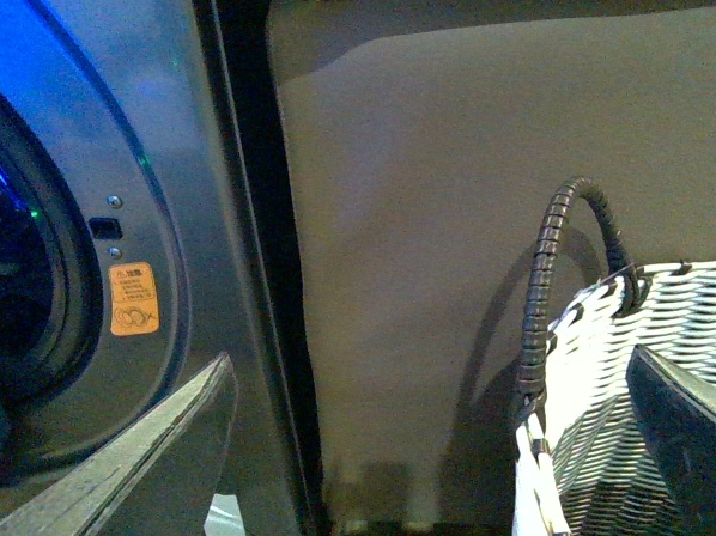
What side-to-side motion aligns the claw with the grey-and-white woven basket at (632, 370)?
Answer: Right: 1.7 in
